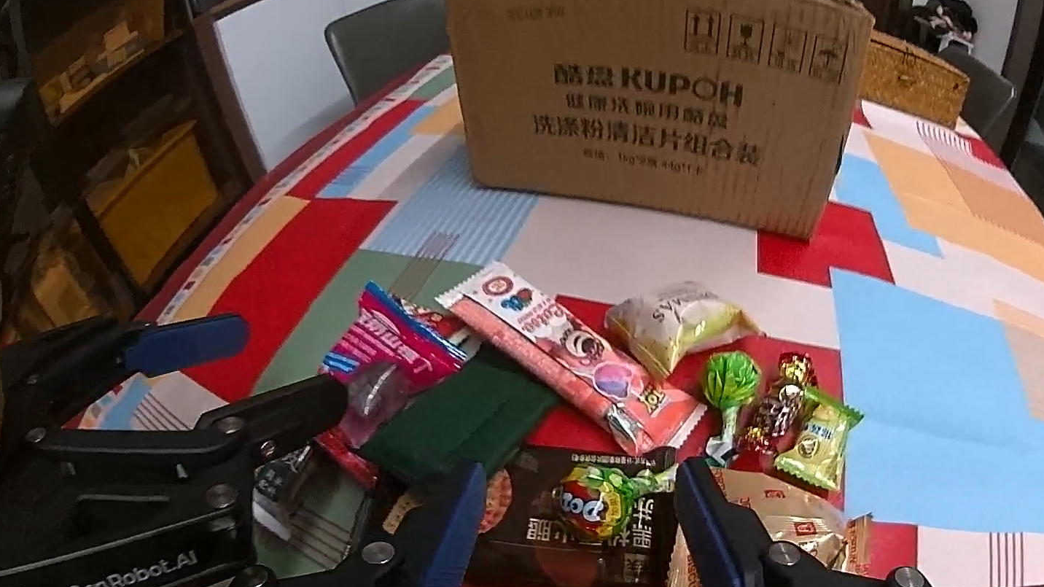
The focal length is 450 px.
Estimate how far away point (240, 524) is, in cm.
6.7
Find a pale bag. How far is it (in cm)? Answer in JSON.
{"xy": [676, 324], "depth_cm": 17.9}
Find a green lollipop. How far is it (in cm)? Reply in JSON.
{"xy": [731, 383], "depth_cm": 17.0}
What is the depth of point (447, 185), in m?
0.31
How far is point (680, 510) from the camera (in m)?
0.11
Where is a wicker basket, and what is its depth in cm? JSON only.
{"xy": [917, 76], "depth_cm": 39.8}
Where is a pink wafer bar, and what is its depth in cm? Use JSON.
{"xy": [566, 369], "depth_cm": 18.5}
